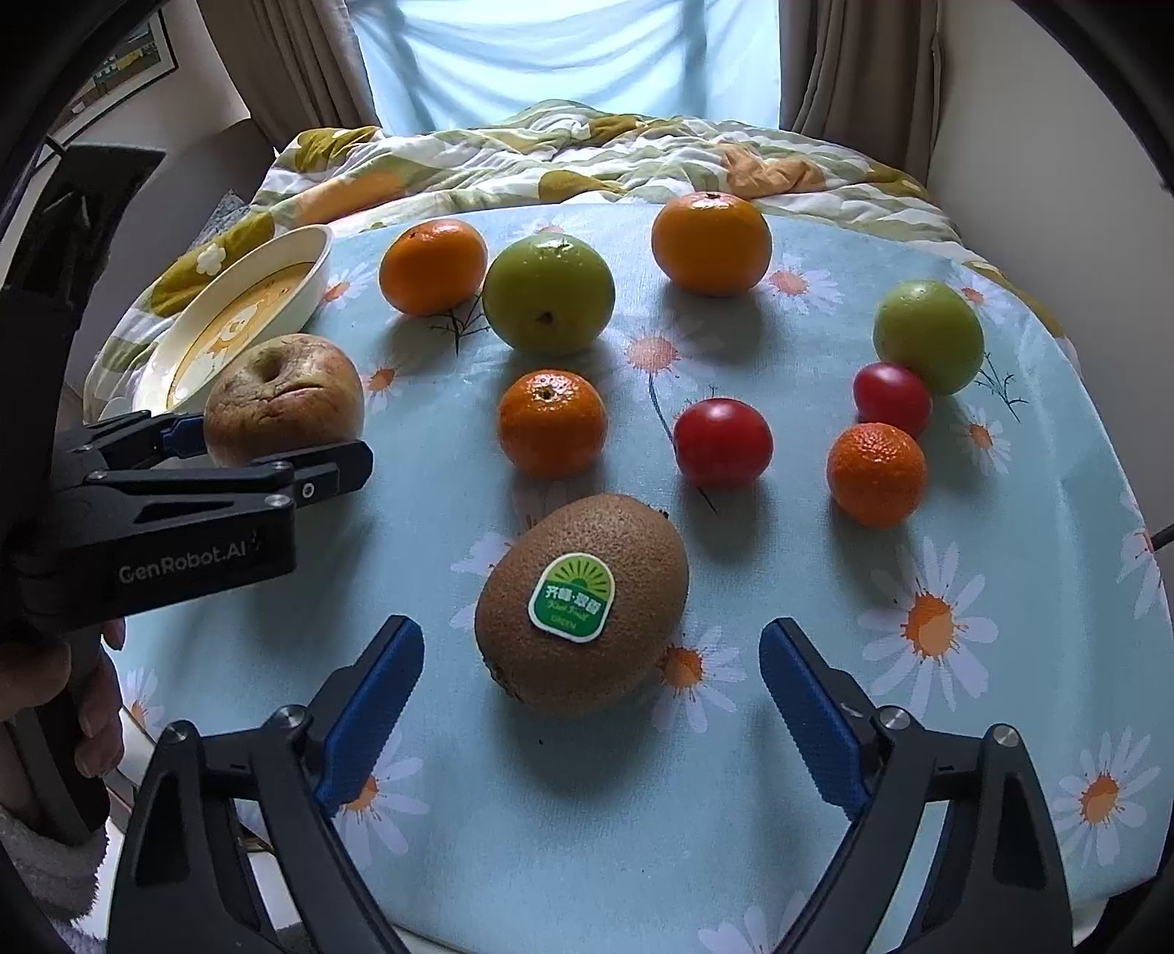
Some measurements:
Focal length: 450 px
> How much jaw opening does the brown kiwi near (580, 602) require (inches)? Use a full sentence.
The width of the brown kiwi near (580, 602) is 2.5 inches.
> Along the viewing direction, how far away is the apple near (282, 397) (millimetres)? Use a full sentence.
The apple near (282, 397) has a depth from the camera of 125 millimetres.
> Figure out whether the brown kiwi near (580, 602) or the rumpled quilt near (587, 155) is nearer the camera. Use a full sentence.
Out of the rumpled quilt near (587, 155) and the brown kiwi near (580, 602), closest to the camera is the brown kiwi.
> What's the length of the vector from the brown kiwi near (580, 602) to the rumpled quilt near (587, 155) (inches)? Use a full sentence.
The straight-line distance between the brown kiwi near (580, 602) and the rumpled quilt near (587, 155) is 39.7 inches.
